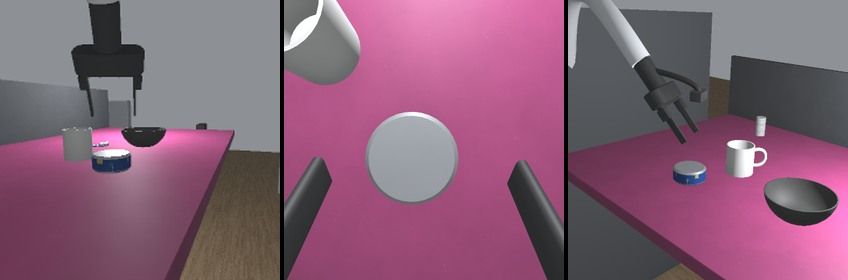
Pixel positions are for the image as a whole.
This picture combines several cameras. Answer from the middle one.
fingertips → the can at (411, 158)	0.084 metres
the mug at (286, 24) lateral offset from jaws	0.132 metres to the left
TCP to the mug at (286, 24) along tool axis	0.157 metres
